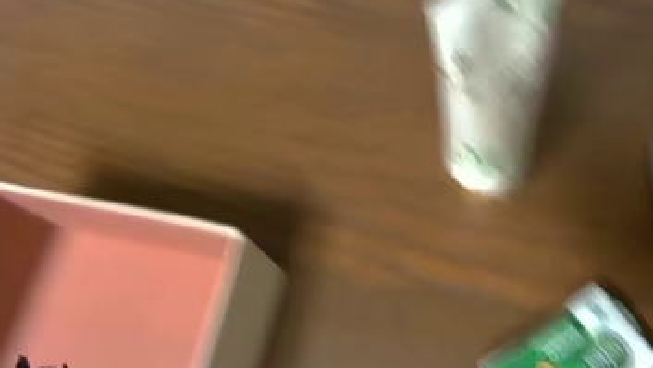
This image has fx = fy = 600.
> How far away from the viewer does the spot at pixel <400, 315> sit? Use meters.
0.390 m
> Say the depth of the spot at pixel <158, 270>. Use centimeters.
43.9 cm
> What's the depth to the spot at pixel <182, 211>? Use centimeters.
45.5 cm
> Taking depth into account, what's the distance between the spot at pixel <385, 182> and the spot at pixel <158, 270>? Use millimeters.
176 mm
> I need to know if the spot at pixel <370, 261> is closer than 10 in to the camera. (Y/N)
N
